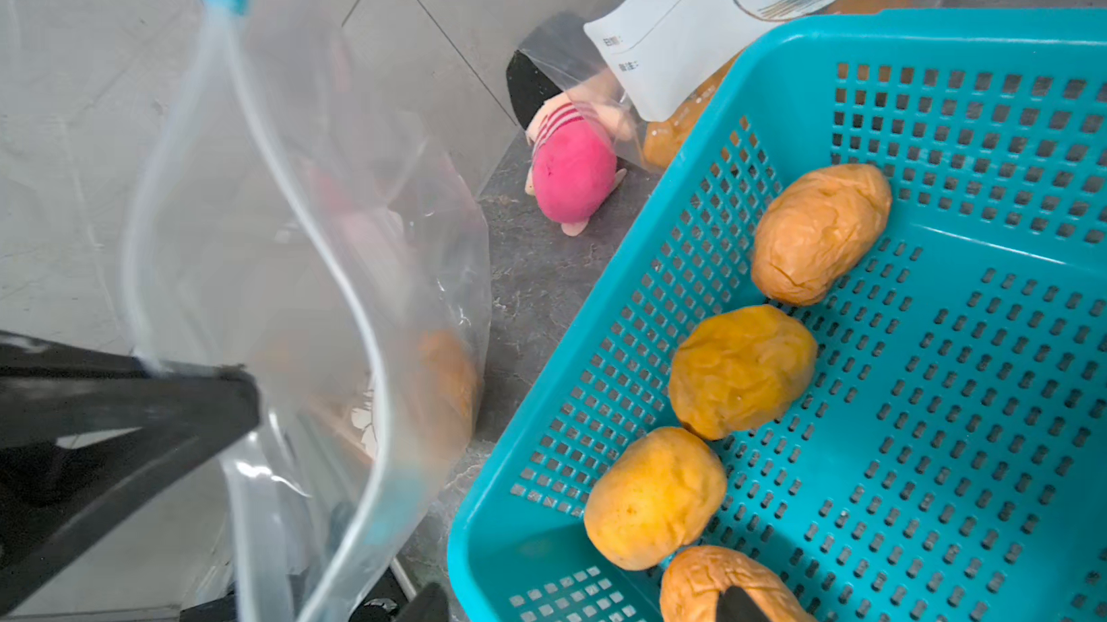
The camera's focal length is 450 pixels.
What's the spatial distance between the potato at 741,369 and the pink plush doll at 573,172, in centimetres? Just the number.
22.1

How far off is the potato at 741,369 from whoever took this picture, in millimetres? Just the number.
249

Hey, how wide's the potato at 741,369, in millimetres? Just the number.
84

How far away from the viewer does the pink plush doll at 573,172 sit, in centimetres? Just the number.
38.1

